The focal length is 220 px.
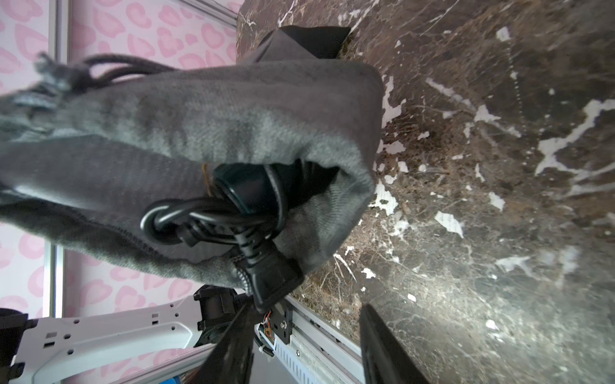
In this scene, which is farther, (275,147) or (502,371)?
(502,371)

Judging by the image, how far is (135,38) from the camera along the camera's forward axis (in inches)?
23.18

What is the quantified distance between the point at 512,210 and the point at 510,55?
0.110m

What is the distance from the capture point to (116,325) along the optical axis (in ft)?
0.993

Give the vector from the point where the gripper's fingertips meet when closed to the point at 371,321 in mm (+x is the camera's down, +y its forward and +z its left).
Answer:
(-5, -14, -24)

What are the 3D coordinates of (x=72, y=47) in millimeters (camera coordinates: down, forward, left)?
(-328, 518, 562)

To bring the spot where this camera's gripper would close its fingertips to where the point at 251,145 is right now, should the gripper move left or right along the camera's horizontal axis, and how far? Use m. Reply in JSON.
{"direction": "left", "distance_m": 0.021}

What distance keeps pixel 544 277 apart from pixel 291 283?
0.588 feet

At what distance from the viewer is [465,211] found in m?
0.187

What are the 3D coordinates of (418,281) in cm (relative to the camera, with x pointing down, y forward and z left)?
(8.5, 21.9, -11.5)

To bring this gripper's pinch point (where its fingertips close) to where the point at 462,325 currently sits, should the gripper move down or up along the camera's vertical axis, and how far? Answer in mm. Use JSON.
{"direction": "down", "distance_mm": 58}

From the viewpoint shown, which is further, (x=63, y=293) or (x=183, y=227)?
(x=63, y=293)

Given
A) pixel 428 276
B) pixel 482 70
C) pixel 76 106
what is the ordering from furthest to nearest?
pixel 428 276
pixel 482 70
pixel 76 106

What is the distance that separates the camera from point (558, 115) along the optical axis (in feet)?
0.477

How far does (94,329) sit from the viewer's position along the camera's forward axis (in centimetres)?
28.9

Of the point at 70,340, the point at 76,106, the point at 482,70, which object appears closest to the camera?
the point at 76,106

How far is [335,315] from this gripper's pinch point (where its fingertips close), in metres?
0.252

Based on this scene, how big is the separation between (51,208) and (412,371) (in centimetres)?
14.1

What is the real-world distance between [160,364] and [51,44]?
0.798 meters

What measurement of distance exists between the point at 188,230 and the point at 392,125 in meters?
0.228

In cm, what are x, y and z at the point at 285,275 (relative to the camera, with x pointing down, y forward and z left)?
(3.8, 10.6, 1.0)

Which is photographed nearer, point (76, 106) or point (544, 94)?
point (76, 106)

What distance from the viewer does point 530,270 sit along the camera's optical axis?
155 millimetres

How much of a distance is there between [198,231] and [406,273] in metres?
0.215

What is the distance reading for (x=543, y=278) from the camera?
0.150 meters

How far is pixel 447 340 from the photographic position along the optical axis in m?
0.198

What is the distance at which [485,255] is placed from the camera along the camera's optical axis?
17.6cm
